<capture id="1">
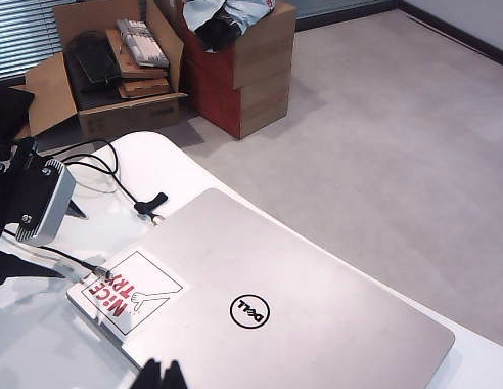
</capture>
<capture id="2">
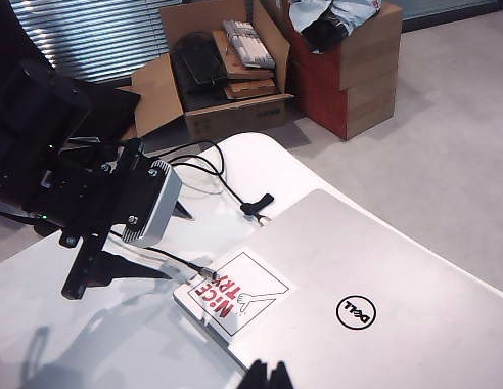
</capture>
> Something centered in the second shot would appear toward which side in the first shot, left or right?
left
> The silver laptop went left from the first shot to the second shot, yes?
no
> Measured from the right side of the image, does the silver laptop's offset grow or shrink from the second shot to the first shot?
grow
